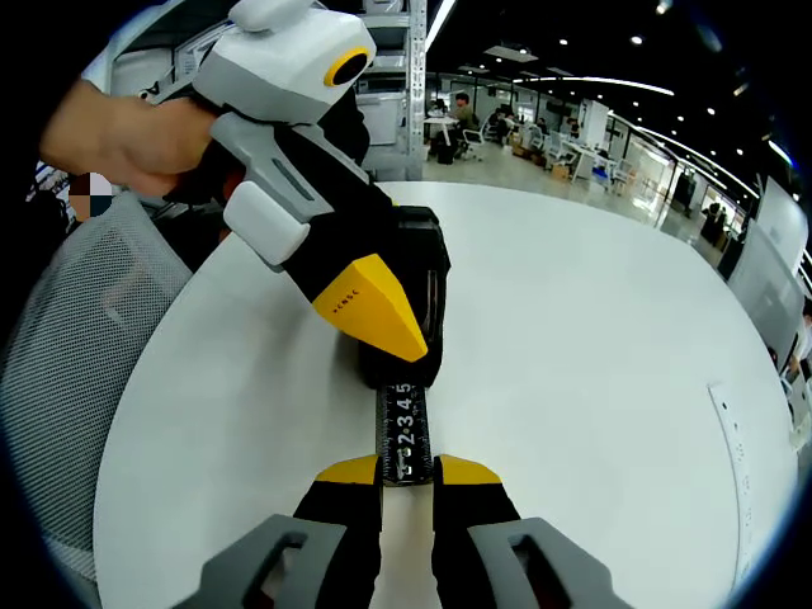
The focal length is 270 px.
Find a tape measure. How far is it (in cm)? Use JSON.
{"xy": [401, 430], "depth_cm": 12.1}
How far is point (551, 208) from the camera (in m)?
0.40
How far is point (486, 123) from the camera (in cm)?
400.8
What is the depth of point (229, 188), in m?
0.09
